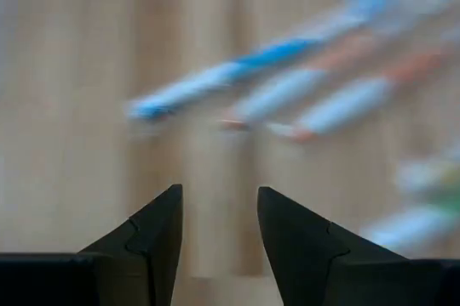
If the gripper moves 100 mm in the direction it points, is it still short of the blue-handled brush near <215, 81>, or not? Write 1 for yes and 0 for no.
0
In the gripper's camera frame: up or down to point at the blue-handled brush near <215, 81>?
Up, in the image.
